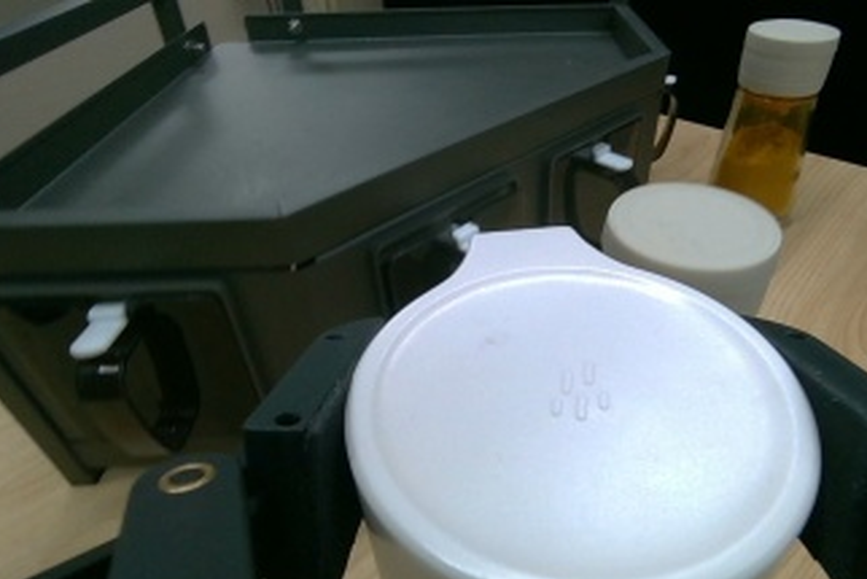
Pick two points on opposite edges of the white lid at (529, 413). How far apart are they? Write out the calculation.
Physical size ≈ 5.6 cm
Endpoints: (378, 338), (788, 542)
Size in the image = √((788 - 378)² + (542 - 338)²) = 458 px
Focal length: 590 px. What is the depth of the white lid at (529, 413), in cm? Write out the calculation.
Distance from the camera = focal length × physical size / size in the image = 590 × 5.6 / 458 = 7.2 cm
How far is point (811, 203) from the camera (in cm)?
53.6
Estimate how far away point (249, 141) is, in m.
0.32
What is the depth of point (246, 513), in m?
0.06
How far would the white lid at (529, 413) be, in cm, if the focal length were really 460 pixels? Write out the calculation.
Distance from the camera = focal length × physical size / size in the image = 460 × 5.6 / 458 = 5.6 cm
